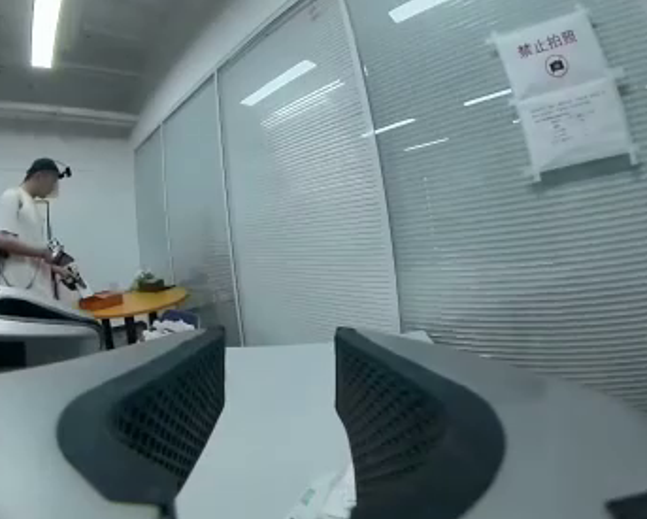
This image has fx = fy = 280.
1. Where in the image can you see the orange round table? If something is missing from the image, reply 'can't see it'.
(136, 299)
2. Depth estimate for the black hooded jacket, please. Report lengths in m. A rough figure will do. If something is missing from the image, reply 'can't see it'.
can't see it
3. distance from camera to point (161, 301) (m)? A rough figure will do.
Close to 2.1 metres.
